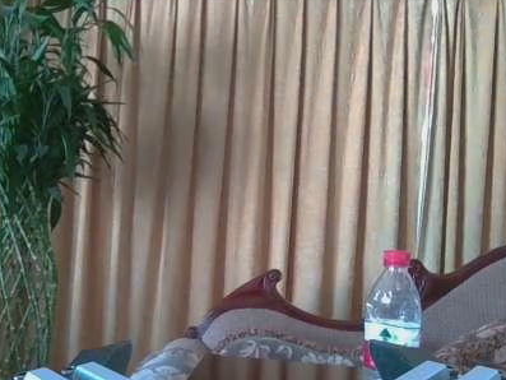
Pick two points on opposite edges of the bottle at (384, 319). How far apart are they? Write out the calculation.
Physical size ~ 6.5 cm
Edges: (365, 319), (421, 321)
Apparent size = sqrt((421 - 365)**2 + (321 - 319)**2) = 56 px
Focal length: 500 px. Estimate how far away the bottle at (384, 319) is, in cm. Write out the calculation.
Distance = focal length * physical size / apparent size = 500 * 6.5 / 56 = 58.0 cm
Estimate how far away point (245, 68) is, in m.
2.59
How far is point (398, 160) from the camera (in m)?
2.48
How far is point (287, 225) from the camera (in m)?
2.55
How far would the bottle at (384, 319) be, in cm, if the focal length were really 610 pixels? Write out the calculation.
Distance = focal length * physical size / apparent size = 610 * 6.5 / 56 = 70.8 cm
